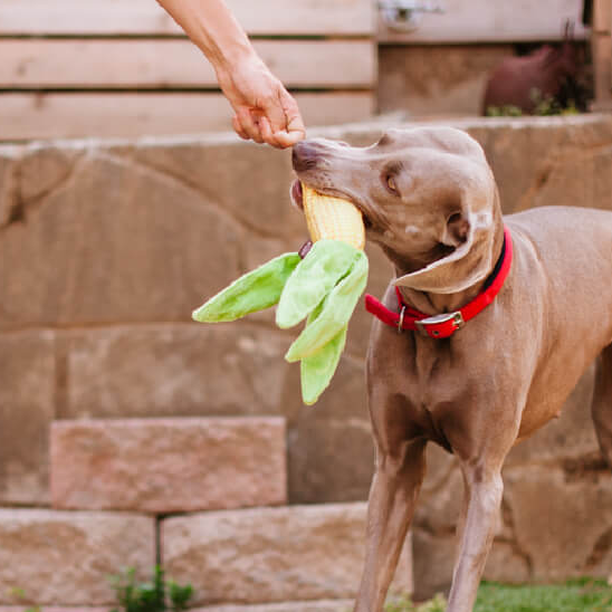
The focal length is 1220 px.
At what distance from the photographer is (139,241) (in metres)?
4.50

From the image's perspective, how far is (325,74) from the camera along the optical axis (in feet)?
17.0

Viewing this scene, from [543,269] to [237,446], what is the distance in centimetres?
170

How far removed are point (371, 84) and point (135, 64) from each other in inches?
38.6

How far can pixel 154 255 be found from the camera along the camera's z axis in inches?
177

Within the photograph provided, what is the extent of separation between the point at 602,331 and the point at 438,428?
0.67 meters

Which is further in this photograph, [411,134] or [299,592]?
[299,592]

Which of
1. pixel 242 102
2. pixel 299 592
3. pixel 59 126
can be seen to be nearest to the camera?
pixel 242 102

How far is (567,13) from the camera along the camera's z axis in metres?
5.39

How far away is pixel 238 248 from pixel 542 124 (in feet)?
3.84

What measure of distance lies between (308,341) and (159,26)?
339 cm

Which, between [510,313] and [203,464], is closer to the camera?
[510,313]

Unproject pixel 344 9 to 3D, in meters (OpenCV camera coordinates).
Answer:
(0.16, -1.23, 5.21)

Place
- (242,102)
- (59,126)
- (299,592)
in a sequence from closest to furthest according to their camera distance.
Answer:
1. (242,102)
2. (299,592)
3. (59,126)

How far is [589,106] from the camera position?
4715 millimetres

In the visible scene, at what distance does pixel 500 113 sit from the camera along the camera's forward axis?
16.0ft

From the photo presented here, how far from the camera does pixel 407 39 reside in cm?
539

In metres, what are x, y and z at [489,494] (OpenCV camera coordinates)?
(0.37, 0.38, 2.47)

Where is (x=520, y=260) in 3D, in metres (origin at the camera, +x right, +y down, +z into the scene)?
(0.46, -0.10, 2.68)

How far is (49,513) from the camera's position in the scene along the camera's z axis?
4.23 m

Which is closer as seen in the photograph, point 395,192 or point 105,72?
point 395,192

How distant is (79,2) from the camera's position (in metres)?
5.16

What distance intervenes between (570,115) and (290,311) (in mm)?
2809
